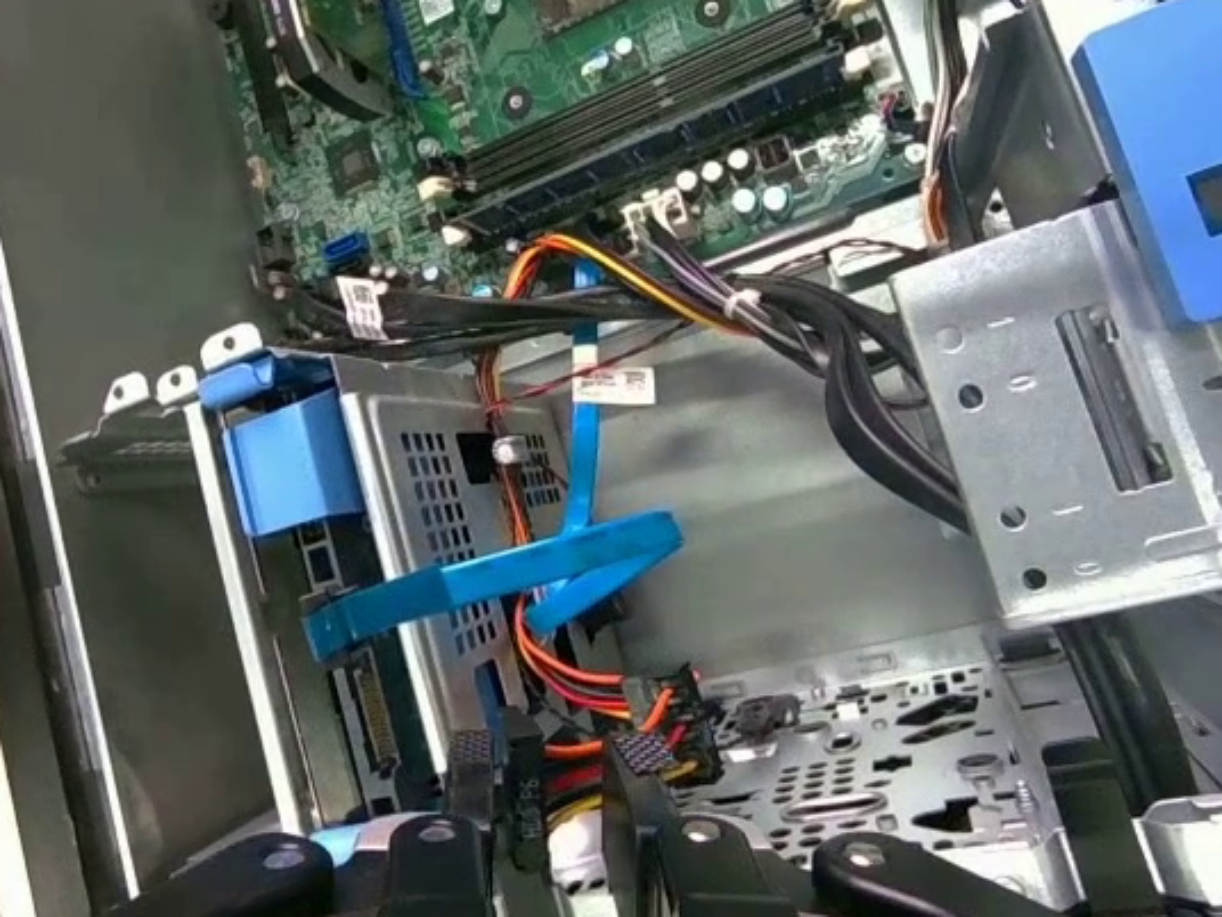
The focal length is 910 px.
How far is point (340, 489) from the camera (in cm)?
20.6
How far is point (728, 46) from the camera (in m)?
0.299
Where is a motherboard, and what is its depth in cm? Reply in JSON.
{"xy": [482, 53], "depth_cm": 34.2}
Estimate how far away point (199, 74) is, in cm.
37.2
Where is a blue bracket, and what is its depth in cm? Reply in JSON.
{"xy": [598, 560], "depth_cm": 16.7}
